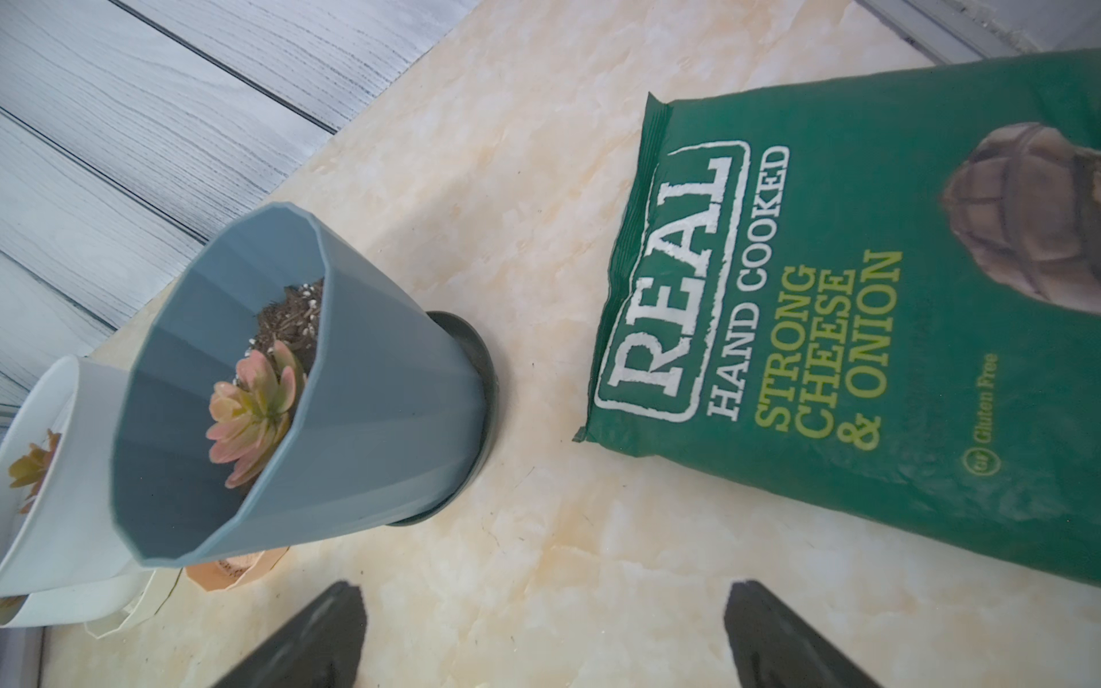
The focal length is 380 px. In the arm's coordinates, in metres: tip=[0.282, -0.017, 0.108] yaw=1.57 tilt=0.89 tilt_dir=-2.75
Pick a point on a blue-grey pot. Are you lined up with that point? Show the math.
Blue-grey pot: at (376, 452)
Going straight down, the gripper lands at: (638, 554)
Gap right in the image: about -0.080 m
Gap up in the image: about 0.036 m
Image right, in the arm's axes = (cos(yaw), sin(yaw)) = (cos(1.57), sin(1.57)) = (0.001, 1.000)
Image up, in the arm's axes = (-sin(yaw), cos(yaw)) = (-1.000, 0.001)
Move = gap right * image right + gap up * image up = -0.080 * (0.001, 1.000) + 0.036 * (-1.000, 0.001) = (-0.036, -0.080) m
Goal = tip + move = (0.282, -0.017) + (-0.036, -0.080) = (0.246, -0.097) m
Distance to move = sqrt((-0.036)^2 + (-0.080)^2) = 0.088 m
Lined up (within 0.02 m)? 0.088 >= 0.02, so no
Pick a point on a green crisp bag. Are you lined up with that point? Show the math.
Green crisp bag: at (850, 333)
Going straight down, the gripper lands at: (638, 554)
Gap right in the image: about 0.091 m
Gap up in the image: about 0.075 m
Image right, in the arm's axes = (cos(yaw), sin(yaw)) = (cos(1.57), sin(1.57)) = (0.001, 1.000)
Image up, in the arm's axes = (-sin(yaw), cos(yaw)) = (-1.000, 0.001)
Move = gap right * image right + gap up * image up = 0.091 * (0.001, 1.000) + 0.075 * (-1.000, 0.001) = (-0.075, 0.091) m
Goal = tip + move = (0.282, -0.017) + (-0.075, 0.091) = (0.207, 0.074) m
Distance to move = sqrt((-0.075)^2 + 0.091^2) = 0.118 m
Lined up (within 0.02 m)? 0.118 >= 0.02, so no
